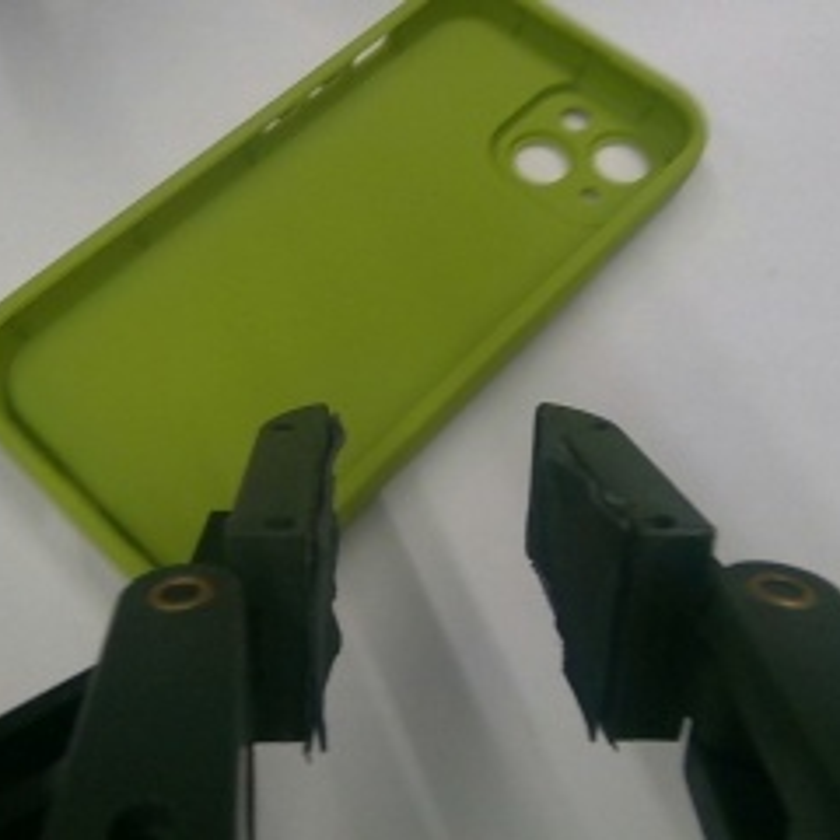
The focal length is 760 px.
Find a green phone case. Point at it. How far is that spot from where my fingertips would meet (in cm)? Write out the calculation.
Where the fingertips would meet: at (426, 464), depth: about 11.2 cm
Green phone case: at (344, 264), depth: about 16.3 cm
Forward = object depth - fingertip depth = 16.3 - 11.2 = 5.1 cm
Right of the fingertips: about -1.3 cm
Down from the fingertips: about -4.0 cm
Straight-line distance = sqrt(forward^2 + right^2 + down^2) = sqrt(5.1^2 + (-1.3)^2 + (-4.0)^2) = 6.6 cm
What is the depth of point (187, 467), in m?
0.146
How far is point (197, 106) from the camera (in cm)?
18.1
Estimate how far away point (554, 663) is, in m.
0.133
